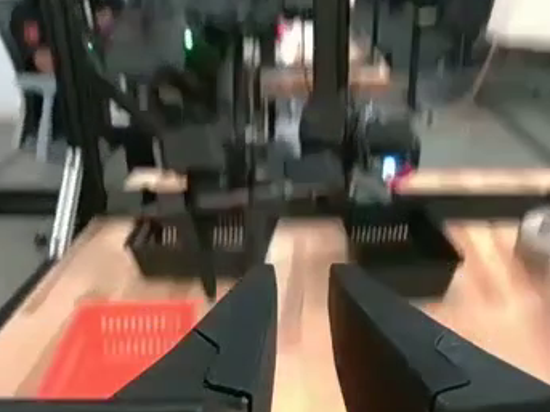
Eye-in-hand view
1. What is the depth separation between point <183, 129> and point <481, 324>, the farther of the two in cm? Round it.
8 centimeters
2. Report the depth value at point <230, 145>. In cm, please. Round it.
38 centimeters
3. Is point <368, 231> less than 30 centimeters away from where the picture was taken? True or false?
false
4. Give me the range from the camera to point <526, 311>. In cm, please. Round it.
46 centimeters
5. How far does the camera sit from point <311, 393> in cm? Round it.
38 centimeters
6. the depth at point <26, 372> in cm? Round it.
40 centimeters
